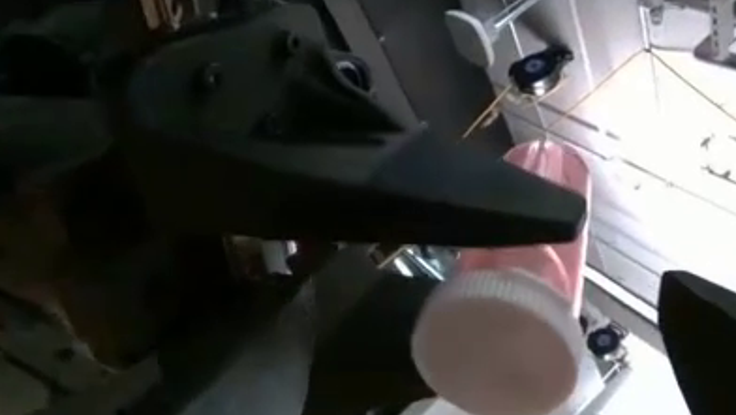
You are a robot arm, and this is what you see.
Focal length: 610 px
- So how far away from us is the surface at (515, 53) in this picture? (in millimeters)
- 3828 millimeters
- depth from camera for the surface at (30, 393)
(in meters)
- 2.923 meters
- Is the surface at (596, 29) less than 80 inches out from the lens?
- no
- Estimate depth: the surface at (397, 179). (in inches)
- 4.0 inches
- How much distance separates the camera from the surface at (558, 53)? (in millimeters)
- 3493 millimeters
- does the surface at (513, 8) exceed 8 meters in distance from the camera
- no
